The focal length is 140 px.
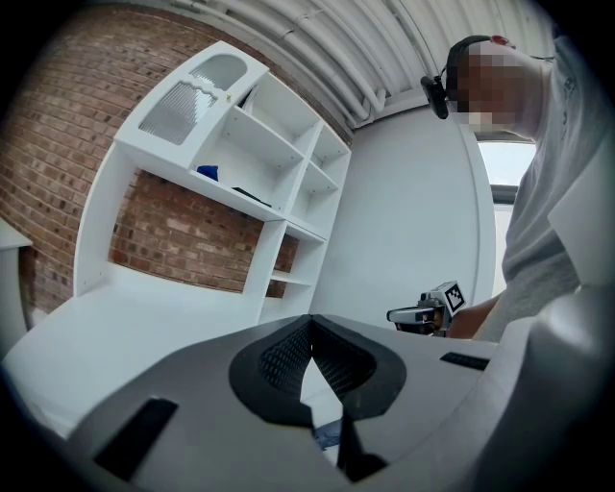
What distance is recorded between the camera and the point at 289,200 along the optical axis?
610 mm

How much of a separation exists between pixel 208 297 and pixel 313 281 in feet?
1.784

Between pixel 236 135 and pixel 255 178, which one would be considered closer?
pixel 236 135

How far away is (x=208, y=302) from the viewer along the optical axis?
1.975 ft

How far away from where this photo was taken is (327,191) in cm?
87.9

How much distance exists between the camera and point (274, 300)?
2.810 feet

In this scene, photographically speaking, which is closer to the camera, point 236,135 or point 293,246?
point 236,135

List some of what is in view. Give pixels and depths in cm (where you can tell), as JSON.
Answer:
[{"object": "blue umbrella", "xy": [329, 437]}, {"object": "brick wall", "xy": [183, 240], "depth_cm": 57.5}]

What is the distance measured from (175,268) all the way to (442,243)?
4.539 ft

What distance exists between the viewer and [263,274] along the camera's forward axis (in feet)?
1.991

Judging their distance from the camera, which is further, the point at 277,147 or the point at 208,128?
the point at 277,147

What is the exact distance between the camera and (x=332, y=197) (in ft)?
2.737

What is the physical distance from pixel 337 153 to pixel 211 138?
0.773 metres

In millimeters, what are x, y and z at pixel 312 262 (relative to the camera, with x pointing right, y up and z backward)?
(26, -97, -794)

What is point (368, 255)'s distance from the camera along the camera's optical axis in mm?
928

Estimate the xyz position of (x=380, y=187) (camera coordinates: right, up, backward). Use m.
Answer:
(0.551, 0.440, -0.999)

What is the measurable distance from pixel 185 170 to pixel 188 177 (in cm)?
5.3

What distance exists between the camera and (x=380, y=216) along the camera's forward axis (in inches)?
37.10
